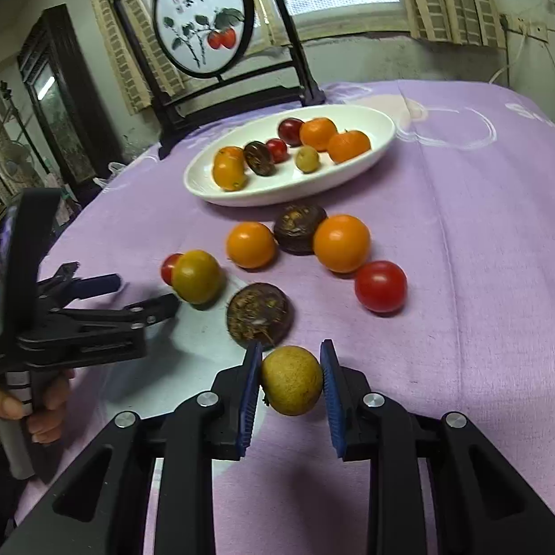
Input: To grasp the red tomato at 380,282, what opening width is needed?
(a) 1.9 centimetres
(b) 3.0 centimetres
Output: b
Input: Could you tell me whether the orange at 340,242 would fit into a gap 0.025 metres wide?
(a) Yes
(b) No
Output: b
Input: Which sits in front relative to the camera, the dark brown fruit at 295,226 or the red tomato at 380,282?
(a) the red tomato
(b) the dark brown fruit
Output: a
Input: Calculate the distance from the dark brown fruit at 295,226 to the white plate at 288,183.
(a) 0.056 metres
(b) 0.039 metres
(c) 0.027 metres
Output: b
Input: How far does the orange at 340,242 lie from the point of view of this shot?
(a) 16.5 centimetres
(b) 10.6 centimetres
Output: a
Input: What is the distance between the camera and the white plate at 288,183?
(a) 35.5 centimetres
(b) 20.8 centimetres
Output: b
